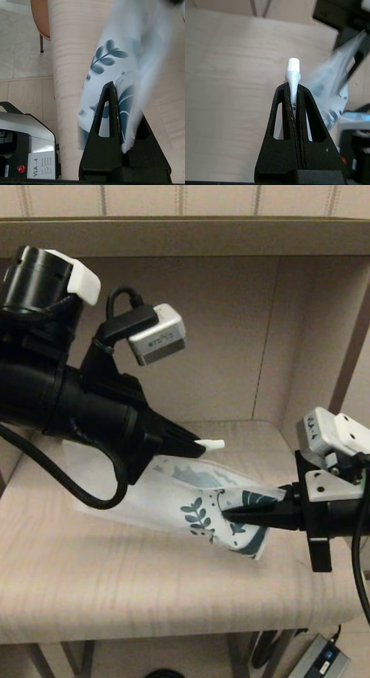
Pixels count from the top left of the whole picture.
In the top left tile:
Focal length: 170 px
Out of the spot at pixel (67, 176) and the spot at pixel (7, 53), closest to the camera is the spot at pixel (67, 176).
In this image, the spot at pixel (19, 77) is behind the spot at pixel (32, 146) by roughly 0.48 m.
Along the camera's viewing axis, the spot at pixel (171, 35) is 0.30 m out.
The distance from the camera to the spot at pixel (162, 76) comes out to 0.25 m.
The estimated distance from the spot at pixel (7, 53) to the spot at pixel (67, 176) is 1.28 m.
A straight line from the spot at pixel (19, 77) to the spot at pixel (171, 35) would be 1.06 m long.
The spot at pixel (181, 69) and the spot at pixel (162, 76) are 0.04 m apart.
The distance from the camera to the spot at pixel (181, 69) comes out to 0.26 m.
